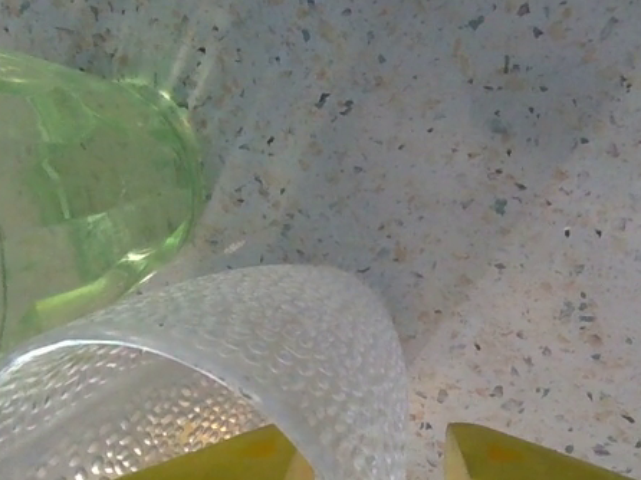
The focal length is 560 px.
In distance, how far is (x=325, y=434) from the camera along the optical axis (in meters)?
0.078

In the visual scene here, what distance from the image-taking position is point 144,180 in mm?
133

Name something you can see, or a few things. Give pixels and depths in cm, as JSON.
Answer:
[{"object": "yellow-green cup", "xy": [68, 206], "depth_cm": 10.5}]

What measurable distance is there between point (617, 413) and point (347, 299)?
77 millimetres

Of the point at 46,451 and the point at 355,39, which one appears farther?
the point at 355,39

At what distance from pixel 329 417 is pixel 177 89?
109 millimetres

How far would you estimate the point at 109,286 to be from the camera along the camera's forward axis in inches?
4.80

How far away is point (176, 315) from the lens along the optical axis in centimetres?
8.6

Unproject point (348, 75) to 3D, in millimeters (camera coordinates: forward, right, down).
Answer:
(140, 7, -41)

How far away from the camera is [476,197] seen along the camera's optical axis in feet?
0.446

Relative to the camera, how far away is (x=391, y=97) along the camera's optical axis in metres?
0.138

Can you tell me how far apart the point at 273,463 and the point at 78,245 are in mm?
58

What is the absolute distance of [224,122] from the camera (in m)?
0.154

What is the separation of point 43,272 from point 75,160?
23mm

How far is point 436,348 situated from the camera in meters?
0.148

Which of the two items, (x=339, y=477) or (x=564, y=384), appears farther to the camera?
(x=564, y=384)

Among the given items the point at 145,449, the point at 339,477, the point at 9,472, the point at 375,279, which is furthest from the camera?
the point at 375,279

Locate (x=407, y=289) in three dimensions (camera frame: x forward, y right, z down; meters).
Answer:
(0.147, 0.023, 0.013)
